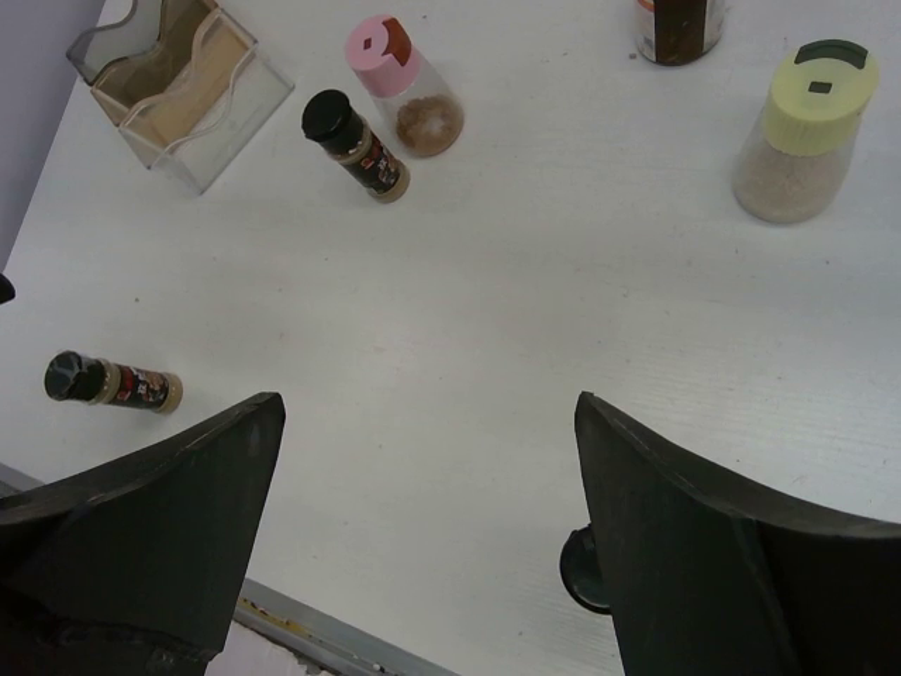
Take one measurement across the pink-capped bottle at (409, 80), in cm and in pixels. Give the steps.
True size ~ 5.0 cm
Endpoints: (376, 106), (429, 66)
Apparent size = sqrt((429 - 376)**2 + (106 - 66)**2) = 66 px
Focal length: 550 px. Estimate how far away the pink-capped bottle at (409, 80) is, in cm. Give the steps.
Distance from the camera = focal length * true size / apparent size = 550 * 5.0 / 66 = 41.7 cm
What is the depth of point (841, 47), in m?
0.27
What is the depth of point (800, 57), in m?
0.28
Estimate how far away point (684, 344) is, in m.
0.37
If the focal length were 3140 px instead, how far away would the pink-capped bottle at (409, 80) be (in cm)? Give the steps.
Distance from the camera = focal length * true size / apparent size = 3140 * 5.0 / 66 = 237.9 cm
